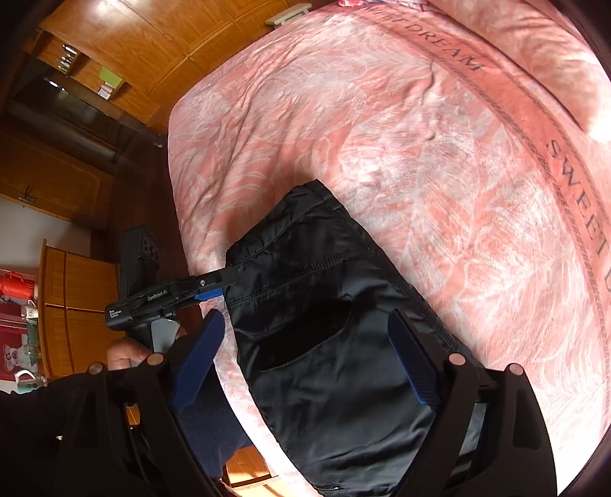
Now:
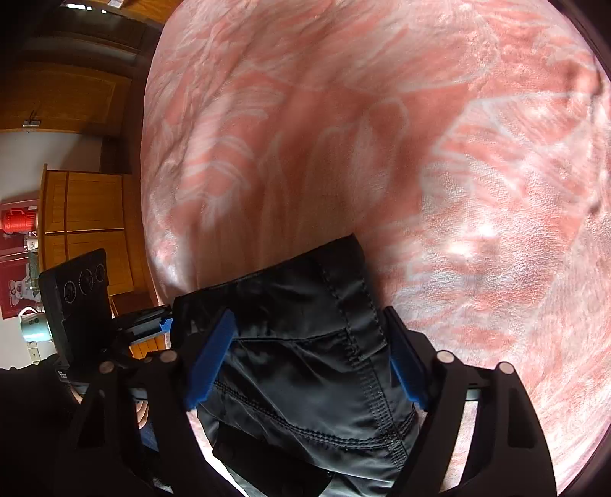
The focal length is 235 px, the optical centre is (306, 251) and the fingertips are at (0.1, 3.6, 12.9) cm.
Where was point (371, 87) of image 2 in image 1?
[314, 136]
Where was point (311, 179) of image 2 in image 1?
[297, 176]
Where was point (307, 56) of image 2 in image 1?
[285, 130]
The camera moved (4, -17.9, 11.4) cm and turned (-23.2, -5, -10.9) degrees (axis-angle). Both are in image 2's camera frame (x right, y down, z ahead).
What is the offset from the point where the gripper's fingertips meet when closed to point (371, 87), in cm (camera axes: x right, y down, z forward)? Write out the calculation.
Match in image 1: (314, 136)
Lens distortion: noticeable, but triangulation still works here
Corrected for the turn = (314, 136) rotated by (23.2, 5, 10.9) degrees = (383, -16)
Disparity in y = -16 − 87 = -103 px
Pixels from centre = -16 − 251 = -267 px
Depth = (focal length × move down − pixels from centre × move ahead) ÷ disparity = (235 × (-17.9) − (-267) × 11.4) ÷ (-103) = (-4206.5 − (-3043.8)) ÷ (-103) = -1162.7 ÷ (-103) = 11.3 cm
Right of the camera ≈ 4.0 cm
Down from the camera ≈ -9.9 cm
Offset = (right, down, depth) − fingertips = (4.0, -9.9, 11.3) − (0.1, 3.6, 12.9) = (3.9, -13.5, -1.6) cm
Would the fingertips close on that exact spot? no
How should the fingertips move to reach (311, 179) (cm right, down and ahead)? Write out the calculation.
Match in image 1: (297, 176)
Lens distortion: small
Corrected for the turn = (297, 176) rotated by (23.2, 5, 10.9) degrees = (347, 49)
Disparity in y = 49 − 179 = -130 px
Pixels from centre = 49 − 251 = -202 px
Depth = (focal length × move down − pixels from centre × move ahead) ÷ disparity = (235 × (-17.9) − (-202) × 11.4) ÷ (-130) = (-4206.5 − (-2302.8)) ÷ (-130) = -1903.7 ÷ (-130) = 14.6 cm
Right of the camera = (x − centre x) × depth ÷ focal length = (311 − 306) × 14.6 ÷ 235 = 0.3 cm
Down from the camera = (y − centre y) × depth ÷ focal length = (179 − 251) × 14.6 ÷ 235 = -4.5 cm
Offset = (right, down, depth) − fingertips = (0.3, -4.5, 14.6) − (0.1, 3.6, 12.9) = (0.2, -8.1, 1.7) cm
Would the fingertips close on that exact spot? no
